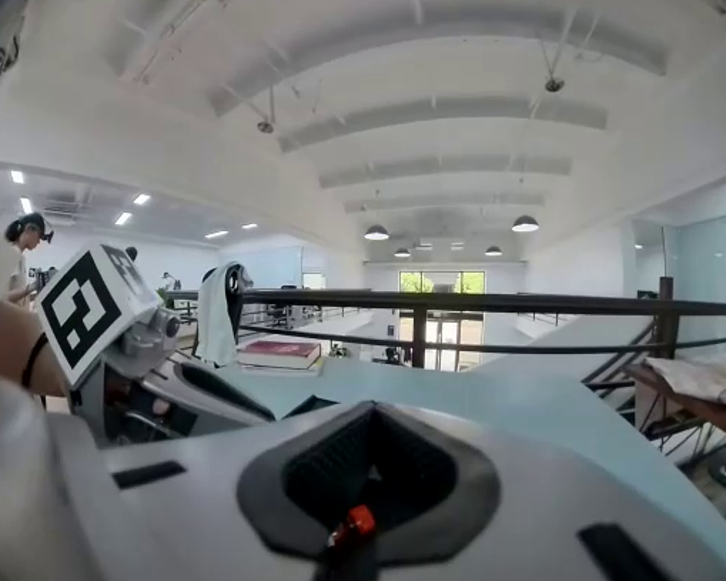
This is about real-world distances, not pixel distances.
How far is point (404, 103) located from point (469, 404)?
3.748 meters

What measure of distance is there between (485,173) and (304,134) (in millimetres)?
3618

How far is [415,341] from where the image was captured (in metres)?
0.934

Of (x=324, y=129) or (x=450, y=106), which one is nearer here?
(x=450, y=106)

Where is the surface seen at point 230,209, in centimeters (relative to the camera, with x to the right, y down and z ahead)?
(-214.3, -130.9, 313.2)

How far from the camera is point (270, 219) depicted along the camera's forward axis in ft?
12.618

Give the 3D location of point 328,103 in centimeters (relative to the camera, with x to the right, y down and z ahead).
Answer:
(-55.1, -273.4, 261.8)

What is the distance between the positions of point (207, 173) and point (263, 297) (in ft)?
9.579

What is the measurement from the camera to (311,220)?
4.875 metres

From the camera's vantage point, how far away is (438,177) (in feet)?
13.985

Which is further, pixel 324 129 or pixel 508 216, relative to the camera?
pixel 508 216

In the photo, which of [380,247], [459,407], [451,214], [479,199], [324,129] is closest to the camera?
[459,407]

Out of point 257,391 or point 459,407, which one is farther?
point 257,391

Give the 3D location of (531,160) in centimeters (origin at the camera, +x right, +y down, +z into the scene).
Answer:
(328.4, -265.2, 321.4)

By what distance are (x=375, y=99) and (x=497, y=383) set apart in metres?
3.638

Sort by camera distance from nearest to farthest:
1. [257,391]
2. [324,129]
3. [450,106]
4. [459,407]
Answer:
1. [459,407]
2. [257,391]
3. [450,106]
4. [324,129]

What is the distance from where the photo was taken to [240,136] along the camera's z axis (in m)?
2.928

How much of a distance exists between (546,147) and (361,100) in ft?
11.065

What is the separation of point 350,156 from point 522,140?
3254 mm

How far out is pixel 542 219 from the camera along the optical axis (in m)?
4.514

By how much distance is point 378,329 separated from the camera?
6.842 m

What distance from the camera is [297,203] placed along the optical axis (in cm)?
443.3

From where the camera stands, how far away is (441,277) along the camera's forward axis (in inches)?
251.43
